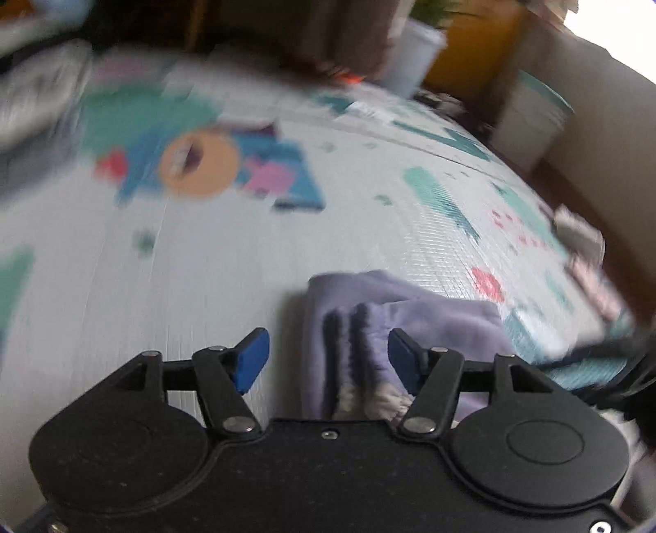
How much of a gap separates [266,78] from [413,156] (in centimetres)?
45.9

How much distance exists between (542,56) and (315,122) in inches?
70.10

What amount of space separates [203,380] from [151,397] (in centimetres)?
1.8

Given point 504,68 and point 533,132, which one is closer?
point 533,132

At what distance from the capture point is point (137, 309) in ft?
0.594

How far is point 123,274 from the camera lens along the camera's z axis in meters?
0.194

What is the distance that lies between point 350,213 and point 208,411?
0.306m

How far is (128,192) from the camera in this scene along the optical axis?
0.827 ft

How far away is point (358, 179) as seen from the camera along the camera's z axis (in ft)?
1.378

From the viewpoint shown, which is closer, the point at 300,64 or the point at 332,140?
the point at 332,140

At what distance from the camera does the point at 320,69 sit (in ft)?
2.899

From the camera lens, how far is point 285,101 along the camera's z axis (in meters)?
0.588

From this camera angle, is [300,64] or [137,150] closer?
[137,150]

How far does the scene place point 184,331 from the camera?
0.607 feet

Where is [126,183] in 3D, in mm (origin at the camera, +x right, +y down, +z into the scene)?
(-213, -86, 261)

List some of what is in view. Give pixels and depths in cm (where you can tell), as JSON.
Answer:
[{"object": "lilac garment", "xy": [410, 320]}, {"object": "patterned play mat", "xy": [254, 253], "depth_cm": 25.6}]

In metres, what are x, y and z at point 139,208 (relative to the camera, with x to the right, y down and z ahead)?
(-0.179, -0.054, 0.244)

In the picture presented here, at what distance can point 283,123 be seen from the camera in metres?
0.491
